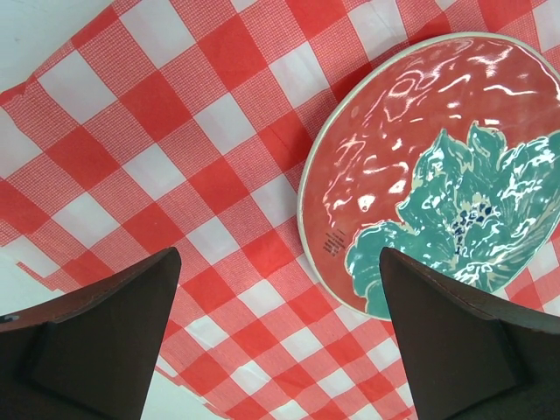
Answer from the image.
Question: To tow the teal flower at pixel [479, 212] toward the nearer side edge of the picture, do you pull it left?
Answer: No.

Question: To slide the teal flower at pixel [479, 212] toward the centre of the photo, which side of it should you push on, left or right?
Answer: Right.

